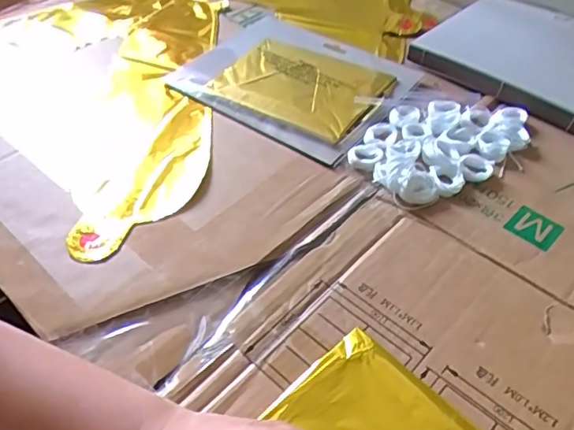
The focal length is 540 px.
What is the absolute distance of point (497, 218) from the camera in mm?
411

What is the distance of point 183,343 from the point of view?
0.338 meters

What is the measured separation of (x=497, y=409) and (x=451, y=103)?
0.295m

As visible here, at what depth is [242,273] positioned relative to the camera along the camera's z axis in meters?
0.375

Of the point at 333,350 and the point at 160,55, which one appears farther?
the point at 160,55

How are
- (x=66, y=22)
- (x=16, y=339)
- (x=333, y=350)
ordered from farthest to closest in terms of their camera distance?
1. (x=66, y=22)
2. (x=333, y=350)
3. (x=16, y=339)

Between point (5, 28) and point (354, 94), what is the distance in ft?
1.341

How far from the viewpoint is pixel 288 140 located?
1.538ft

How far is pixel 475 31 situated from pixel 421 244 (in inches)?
13.21

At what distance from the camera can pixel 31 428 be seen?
0.806 ft

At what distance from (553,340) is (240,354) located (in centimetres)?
19.4

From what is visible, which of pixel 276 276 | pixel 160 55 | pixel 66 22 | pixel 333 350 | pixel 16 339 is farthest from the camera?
pixel 66 22

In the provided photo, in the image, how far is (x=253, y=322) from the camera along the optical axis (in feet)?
1.135

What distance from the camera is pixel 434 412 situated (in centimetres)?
29.4

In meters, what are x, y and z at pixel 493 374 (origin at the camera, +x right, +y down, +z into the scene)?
(0.122, 0.094, 0.321)

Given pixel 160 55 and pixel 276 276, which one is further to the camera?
pixel 160 55

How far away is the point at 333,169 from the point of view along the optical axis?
1.468 feet

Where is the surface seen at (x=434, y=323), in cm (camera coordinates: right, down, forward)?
(9.3, 6.9, 34.5)

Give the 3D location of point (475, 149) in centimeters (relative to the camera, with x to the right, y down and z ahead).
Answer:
(15.9, -5.6, 46.1)

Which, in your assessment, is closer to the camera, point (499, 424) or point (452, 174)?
point (499, 424)

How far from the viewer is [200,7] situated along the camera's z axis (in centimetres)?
69.6

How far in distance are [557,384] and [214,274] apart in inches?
8.71

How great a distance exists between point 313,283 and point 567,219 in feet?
0.670
